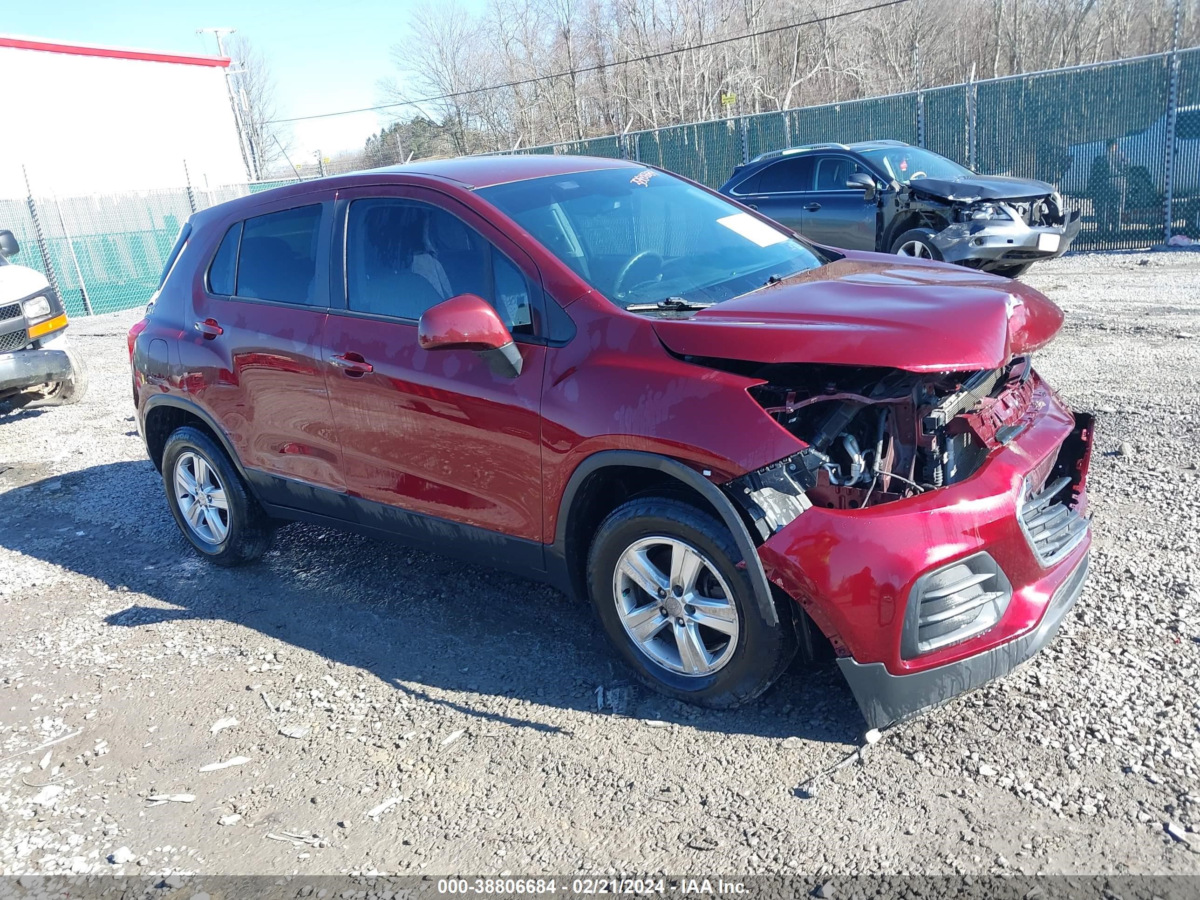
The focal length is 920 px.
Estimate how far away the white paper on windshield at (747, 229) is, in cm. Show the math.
Edge pixels: (716, 219), (787, 239)
Real size ≈ 33.7 cm
Size in the image = √((787 - 716)² + (239 - 219)²) = 74 px
Depth = focal length × real size / size in the image = 920 × 33.7 / 74 = 419.0 cm
